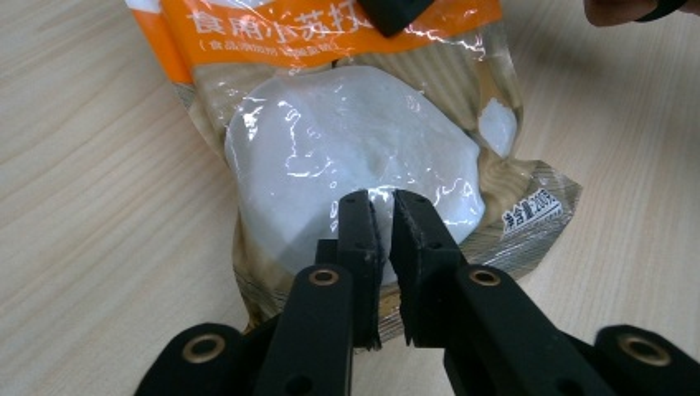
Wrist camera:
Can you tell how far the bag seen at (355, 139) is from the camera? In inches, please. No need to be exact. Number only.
4
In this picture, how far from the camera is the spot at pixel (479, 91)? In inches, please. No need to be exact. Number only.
6
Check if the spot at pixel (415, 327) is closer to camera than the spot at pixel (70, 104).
yes
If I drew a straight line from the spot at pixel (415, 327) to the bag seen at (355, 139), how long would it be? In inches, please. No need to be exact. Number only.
2
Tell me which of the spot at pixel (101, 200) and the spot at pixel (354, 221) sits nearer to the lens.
spot at pixel (354, 221)
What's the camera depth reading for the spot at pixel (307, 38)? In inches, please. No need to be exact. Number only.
6
